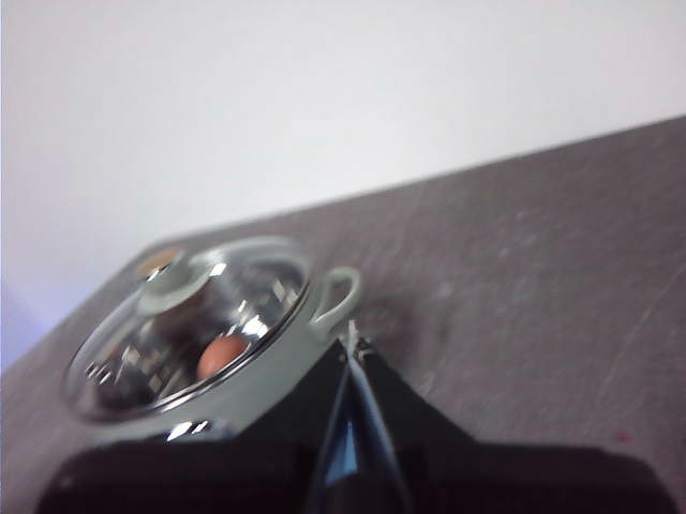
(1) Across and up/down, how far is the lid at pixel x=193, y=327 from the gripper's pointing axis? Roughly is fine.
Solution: left by 6 in; down by 7 in
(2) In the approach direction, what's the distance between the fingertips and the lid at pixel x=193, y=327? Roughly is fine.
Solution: 13 in
